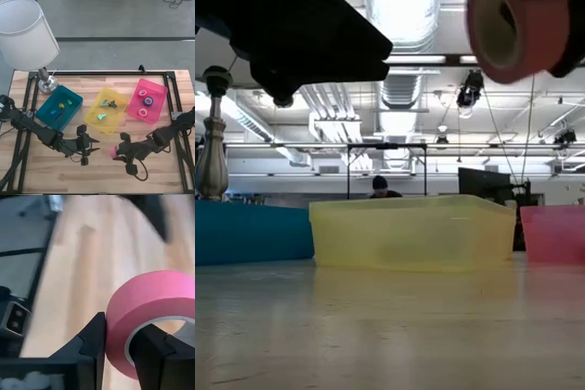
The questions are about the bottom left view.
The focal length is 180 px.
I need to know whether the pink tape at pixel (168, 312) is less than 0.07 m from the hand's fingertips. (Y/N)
Y
